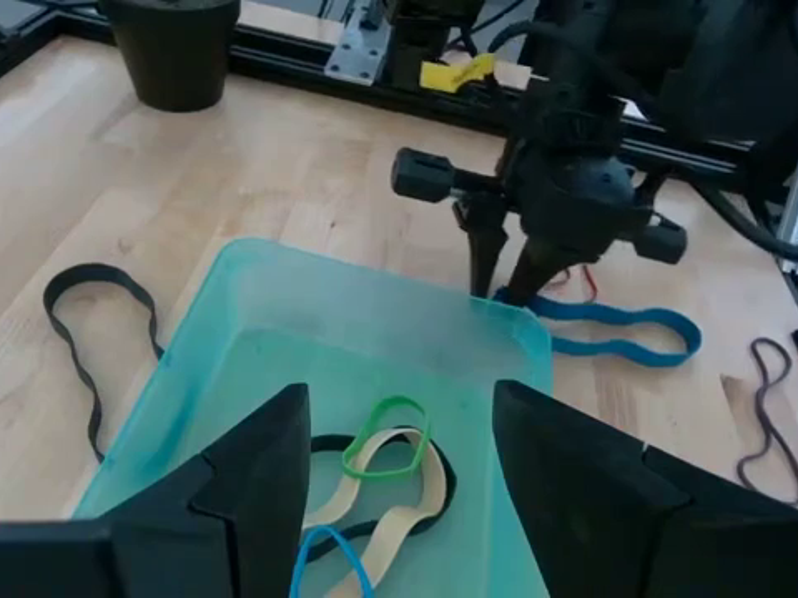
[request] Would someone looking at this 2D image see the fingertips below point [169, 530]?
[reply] no
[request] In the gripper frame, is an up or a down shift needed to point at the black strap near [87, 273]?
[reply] down
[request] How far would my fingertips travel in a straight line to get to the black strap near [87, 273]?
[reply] 29.9 cm
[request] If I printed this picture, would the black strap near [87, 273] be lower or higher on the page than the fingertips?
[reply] higher
